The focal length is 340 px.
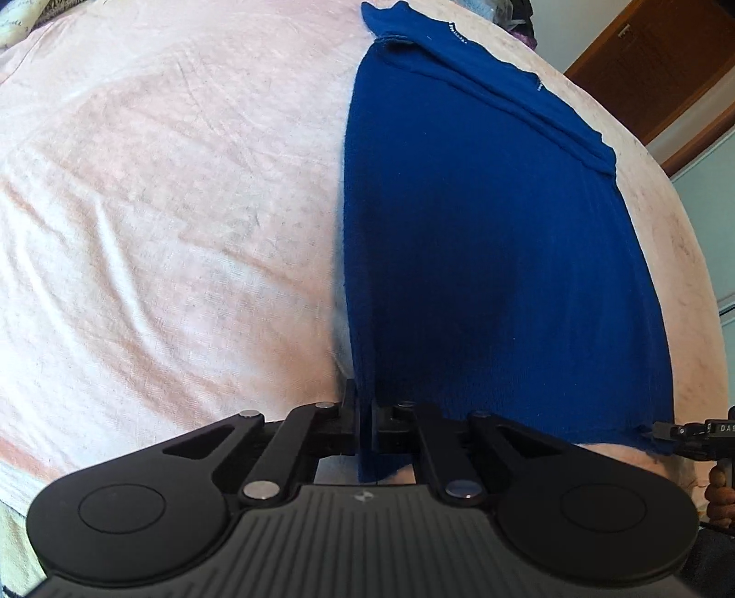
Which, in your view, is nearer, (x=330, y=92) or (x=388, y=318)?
(x=388, y=318)

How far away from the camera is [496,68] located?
37.3cm

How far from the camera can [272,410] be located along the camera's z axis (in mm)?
143

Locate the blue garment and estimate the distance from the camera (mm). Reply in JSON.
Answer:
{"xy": [483, 258], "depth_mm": 214}

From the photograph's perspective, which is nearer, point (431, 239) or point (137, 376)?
point (137, 376)

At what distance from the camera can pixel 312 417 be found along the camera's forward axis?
9.9 centimetres

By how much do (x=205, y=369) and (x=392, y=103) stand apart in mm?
238

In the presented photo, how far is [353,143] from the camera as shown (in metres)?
0.210

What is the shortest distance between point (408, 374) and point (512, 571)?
13.4 centimetres

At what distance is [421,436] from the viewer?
85mm

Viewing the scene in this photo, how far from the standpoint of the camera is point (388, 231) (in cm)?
19.4

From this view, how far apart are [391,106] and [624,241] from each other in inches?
12.41

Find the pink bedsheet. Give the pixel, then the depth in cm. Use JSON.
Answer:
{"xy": [161, 207], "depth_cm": 15.2}

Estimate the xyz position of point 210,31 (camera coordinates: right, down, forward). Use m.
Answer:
(-0.141, -0.253, 0.217)

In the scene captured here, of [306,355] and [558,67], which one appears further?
[558,67]

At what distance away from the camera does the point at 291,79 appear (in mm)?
223

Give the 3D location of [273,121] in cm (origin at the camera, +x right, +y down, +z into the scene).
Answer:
(-6.0, -12.2, 20.0)

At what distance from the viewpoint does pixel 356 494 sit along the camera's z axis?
0.058 metres

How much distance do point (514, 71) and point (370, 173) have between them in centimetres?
42.9
